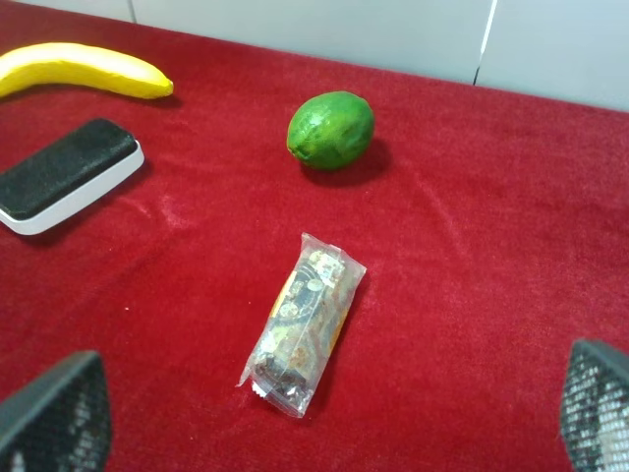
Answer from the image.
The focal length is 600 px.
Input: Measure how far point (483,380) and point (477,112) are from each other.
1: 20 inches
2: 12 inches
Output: 2: 12 inches
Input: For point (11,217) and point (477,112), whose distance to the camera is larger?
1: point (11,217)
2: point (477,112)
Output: 2: point (477,112)
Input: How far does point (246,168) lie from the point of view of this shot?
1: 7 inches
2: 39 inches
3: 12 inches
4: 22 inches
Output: 4: 22 inches
